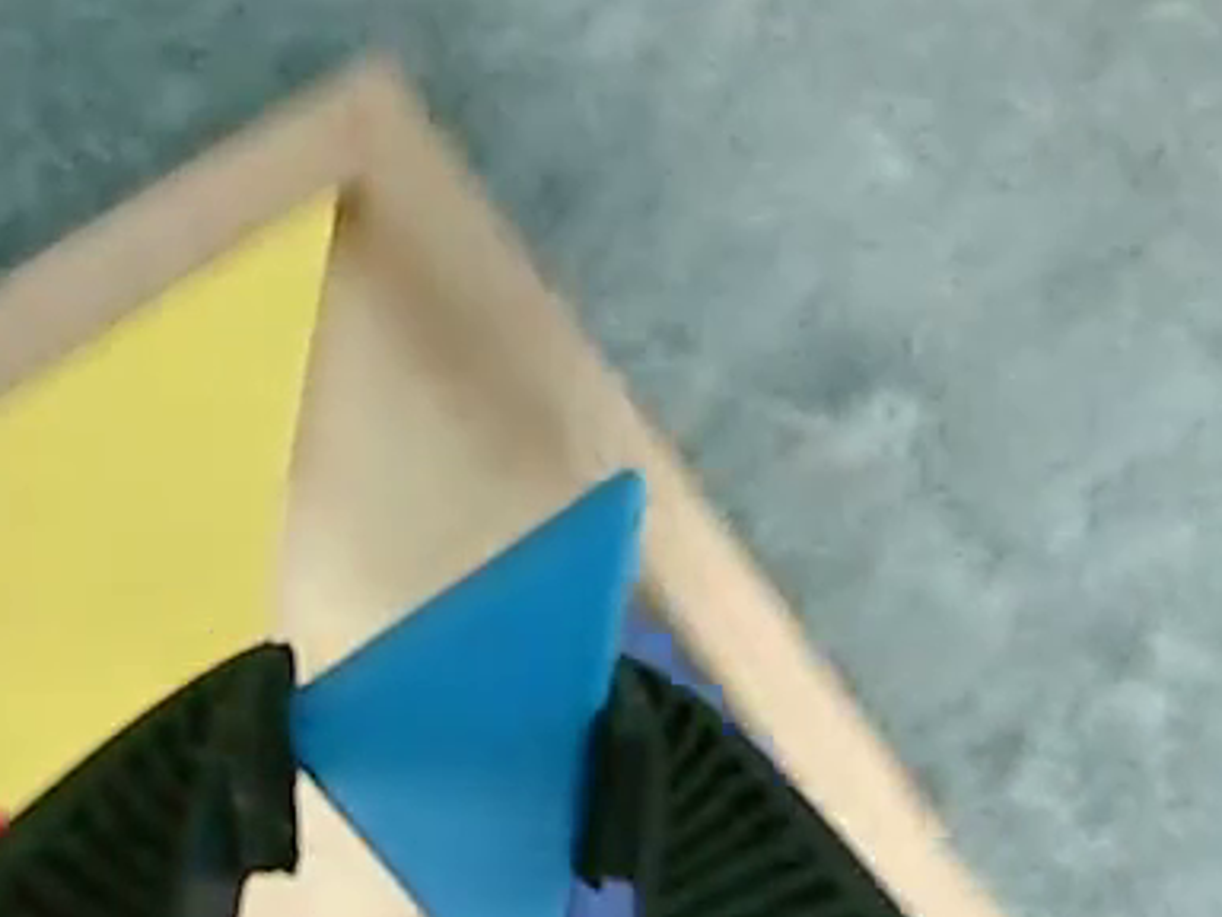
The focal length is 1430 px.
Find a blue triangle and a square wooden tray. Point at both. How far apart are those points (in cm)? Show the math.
Blue triangle: at (450, 730), depth ≈ 11.2 cm
Square wooden tray: at (463, 405), depth ≈ 15.8 cm
Offset across the image ≈ 2.6 cm
Depth offset = 15.8 - 11.2 = 4.6 cm
Total distance = sqrt(offset across the image^2 + depth offset^2) = sqrt(2.6^2 + 4.6^2) = 5.3 cm
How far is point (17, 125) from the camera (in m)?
0.159
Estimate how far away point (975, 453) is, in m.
0.168
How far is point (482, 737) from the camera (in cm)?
11.2
